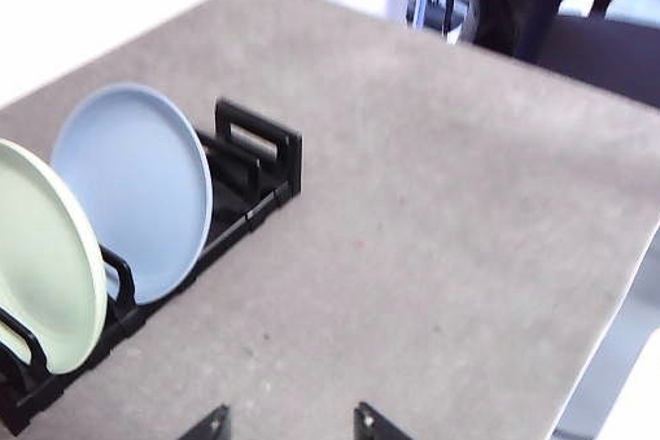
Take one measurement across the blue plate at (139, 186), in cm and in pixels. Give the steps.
True size ≈ 18.3 cm
Edge pixels: (90, 94), (193, 263)
Size in the image = sqrt((193 - 90)^2 + (263 - 94)^2) = 198 px
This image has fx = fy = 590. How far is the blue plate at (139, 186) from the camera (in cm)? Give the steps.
Distance from the camera = focal length * true size / size in the image = 590 * 18.3 / 198 = 54.5 cm
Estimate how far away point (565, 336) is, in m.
0.562
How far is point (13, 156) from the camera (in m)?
0.463
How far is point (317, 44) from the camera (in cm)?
91.2
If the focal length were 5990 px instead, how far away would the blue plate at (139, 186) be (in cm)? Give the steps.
Distance from the camera = focal length * true size / size in the image = 5990 * 18.3 / 198 = 553.6 cm
